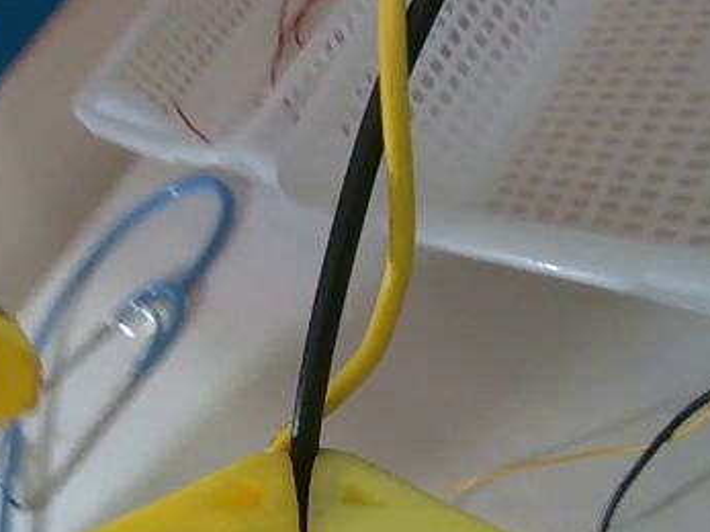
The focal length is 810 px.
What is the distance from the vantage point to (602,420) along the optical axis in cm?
34.3

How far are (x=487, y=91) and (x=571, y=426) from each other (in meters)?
0.196

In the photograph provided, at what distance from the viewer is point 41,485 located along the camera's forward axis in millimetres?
542

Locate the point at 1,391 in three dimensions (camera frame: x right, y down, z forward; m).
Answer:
(-0.099, 0.035, 0.219)

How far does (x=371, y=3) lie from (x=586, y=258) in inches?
8.25

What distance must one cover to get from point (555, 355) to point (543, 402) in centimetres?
2.3

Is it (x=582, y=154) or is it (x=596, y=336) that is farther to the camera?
(x=582, y=154)

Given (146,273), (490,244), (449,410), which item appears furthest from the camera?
(146,273)

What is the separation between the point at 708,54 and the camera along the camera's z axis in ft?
1.325

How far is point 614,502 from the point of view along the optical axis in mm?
321

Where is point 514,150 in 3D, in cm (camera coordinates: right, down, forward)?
(8.7, -6.4, 44.6)

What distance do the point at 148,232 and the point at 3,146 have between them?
7.20 inches

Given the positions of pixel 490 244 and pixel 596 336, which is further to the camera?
pixel 596 336

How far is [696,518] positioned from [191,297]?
358mm

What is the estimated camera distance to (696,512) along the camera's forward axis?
0.998 ft

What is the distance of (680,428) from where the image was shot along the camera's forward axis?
1.059 feet

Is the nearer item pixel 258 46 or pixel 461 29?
pixel 461 29

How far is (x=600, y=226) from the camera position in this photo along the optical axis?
0.386 m

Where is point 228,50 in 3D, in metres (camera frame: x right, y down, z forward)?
(-0.107, -0.181, 0.660)

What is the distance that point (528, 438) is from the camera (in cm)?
35.7

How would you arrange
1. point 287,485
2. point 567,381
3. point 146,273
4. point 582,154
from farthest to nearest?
point 146,273
point 582,154
point 567,381
point 287,485

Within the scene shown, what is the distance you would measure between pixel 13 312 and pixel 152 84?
28.0 centimetres

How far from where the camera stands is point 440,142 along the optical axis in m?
0.439
